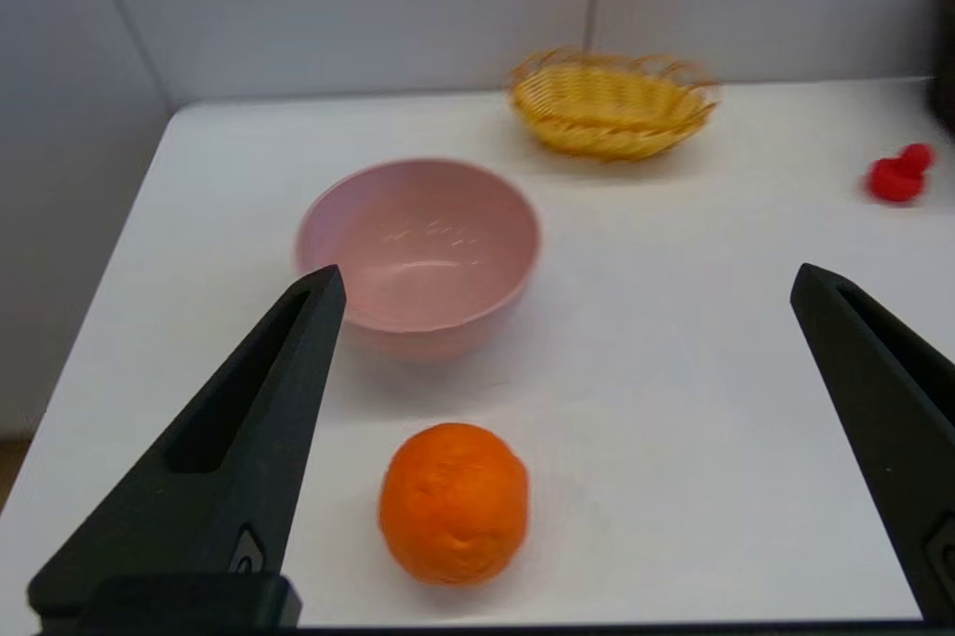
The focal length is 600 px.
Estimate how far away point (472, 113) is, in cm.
57.8
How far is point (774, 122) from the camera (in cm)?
58.5
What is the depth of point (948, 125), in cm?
58.0
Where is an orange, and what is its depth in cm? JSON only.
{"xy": [454, 483], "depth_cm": 26.9}
